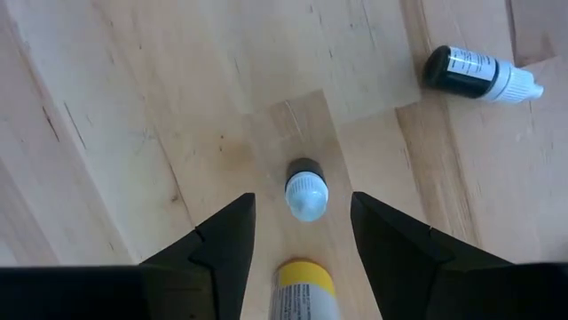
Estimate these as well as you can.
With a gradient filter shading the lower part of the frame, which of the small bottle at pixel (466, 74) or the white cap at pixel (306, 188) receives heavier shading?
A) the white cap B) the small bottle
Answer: A
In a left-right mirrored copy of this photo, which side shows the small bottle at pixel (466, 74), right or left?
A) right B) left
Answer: B
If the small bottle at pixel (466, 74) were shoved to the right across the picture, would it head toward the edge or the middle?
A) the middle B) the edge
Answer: B
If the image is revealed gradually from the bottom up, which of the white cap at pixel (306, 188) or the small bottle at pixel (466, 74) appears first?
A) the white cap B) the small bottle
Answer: A
